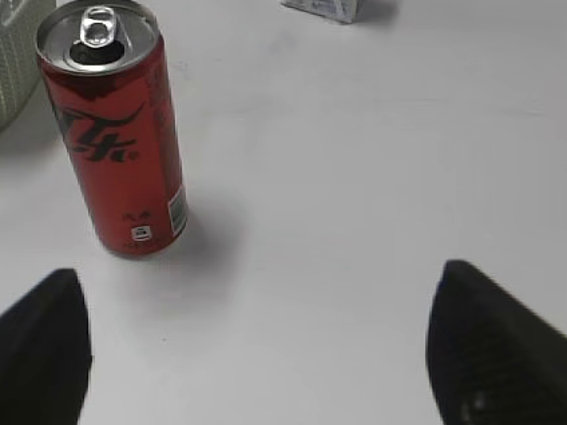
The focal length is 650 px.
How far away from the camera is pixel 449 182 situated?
1.338ft

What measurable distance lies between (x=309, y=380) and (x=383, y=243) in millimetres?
93

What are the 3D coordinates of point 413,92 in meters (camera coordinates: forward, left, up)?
(0.457, -0.091, 0.084)

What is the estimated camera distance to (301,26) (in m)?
0.500

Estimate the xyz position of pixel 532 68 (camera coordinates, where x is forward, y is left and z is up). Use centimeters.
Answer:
(47.3, -17.9, 10.3)

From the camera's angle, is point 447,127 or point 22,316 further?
point 447,127

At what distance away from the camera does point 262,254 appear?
37.3 cm

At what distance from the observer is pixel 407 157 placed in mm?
420

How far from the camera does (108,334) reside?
1.120ft

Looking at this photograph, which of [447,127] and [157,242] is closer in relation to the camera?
[157,242]

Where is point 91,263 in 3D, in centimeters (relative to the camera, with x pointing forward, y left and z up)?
(36.7, 10.7, -2.9)

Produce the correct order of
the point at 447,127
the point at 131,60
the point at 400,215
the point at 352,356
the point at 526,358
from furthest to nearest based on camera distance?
the point at 447,127 → the point at 400,215 → the point at 352,356 → the point at 131,60 → the point at 526,358

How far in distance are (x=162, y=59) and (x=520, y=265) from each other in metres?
0.226

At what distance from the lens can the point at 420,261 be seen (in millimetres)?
372

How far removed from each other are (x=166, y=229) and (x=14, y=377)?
0.274 m

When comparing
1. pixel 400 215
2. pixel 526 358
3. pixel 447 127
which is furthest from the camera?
pixel 447 127

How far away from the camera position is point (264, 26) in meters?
0.500

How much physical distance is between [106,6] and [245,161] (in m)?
0.151

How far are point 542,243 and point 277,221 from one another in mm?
152

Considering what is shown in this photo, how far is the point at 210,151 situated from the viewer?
0.420 metres

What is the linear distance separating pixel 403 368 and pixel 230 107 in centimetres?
20.9

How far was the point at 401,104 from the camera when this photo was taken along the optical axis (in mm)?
449

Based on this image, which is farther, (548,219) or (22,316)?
(548,219)
